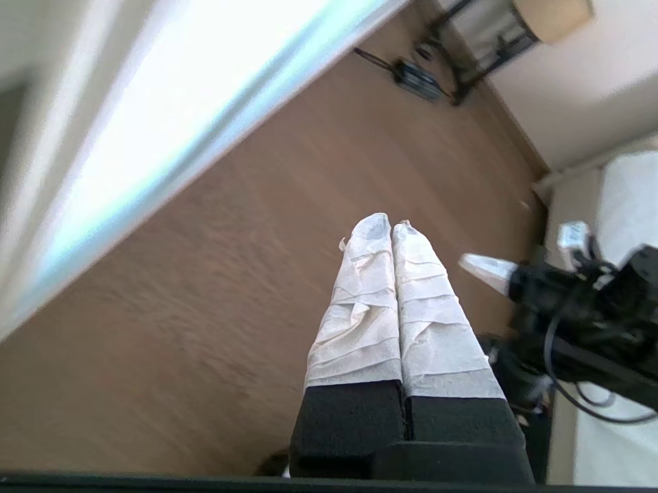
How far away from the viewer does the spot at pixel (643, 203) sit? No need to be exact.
160 cm.
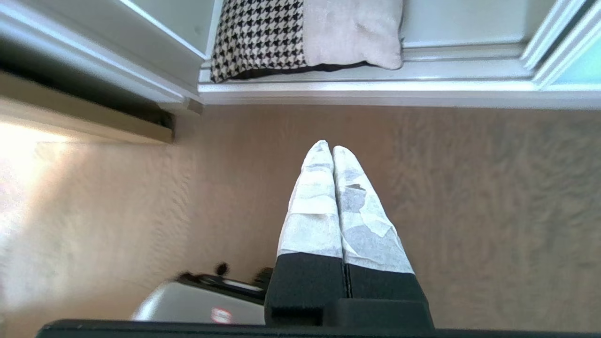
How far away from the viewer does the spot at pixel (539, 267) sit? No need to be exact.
56 cm.
